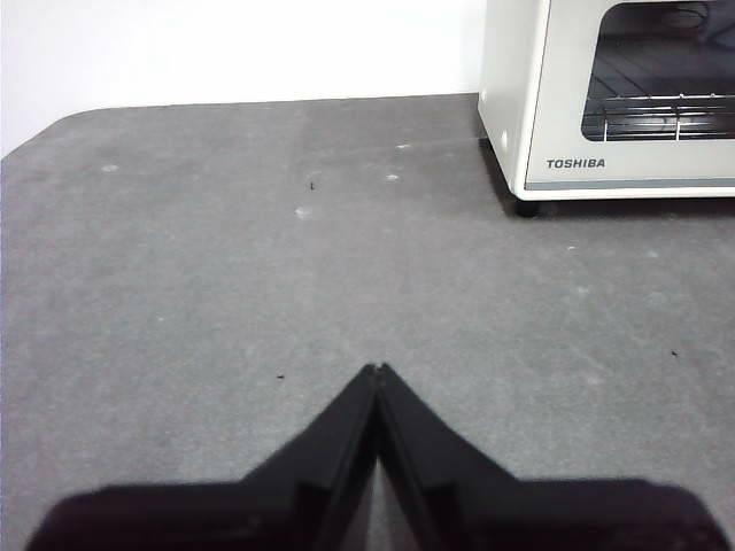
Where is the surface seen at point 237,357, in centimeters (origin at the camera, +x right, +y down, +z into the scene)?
(-7.9, 4.6, 29.7)

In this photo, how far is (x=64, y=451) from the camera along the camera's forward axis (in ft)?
0.814

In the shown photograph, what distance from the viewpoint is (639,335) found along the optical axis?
30.1 cm

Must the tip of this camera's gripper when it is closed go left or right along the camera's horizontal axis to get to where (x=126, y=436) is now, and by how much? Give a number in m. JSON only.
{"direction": "left", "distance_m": 0.122}

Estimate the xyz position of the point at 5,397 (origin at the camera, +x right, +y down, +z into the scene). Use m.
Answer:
(-0.197, 0.065, 0.277)

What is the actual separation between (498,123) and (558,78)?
10.2 cm

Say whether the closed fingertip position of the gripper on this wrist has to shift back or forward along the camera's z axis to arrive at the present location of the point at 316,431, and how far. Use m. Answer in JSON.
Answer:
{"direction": "back", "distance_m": 0.028}

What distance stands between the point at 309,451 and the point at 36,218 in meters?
0.454

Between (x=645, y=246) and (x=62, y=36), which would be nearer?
(x=645, y=246)

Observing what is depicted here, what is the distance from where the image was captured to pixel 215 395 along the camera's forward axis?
0.273 meters

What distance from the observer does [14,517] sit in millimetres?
220

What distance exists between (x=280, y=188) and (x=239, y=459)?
0.288 meters

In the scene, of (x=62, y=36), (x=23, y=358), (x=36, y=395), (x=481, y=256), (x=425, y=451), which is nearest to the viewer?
(x=425, y=451)

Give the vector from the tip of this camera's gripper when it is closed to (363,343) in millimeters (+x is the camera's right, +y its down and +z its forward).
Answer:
(-8, 10, 180)

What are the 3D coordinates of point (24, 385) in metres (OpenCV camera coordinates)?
(-0.191, 0.059, 0.284)

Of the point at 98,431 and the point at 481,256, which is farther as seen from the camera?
the point at 481,256

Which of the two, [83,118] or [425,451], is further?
[83,118]

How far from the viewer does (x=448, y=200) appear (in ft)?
1.464

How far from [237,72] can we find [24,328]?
464 millimetres

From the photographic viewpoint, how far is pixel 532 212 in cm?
41.8

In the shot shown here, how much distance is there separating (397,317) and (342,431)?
0.228 m

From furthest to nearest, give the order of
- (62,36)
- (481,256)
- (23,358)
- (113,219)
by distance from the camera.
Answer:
1. (62,36)
2. (113,219)
3. (481,256)
4. (23,358)

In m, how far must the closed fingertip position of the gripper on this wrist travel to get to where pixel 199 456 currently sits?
0.156

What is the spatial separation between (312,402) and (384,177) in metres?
0.277

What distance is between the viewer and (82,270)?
37.5 cm

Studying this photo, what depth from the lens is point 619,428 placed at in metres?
0.249

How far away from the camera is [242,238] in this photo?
405 mm
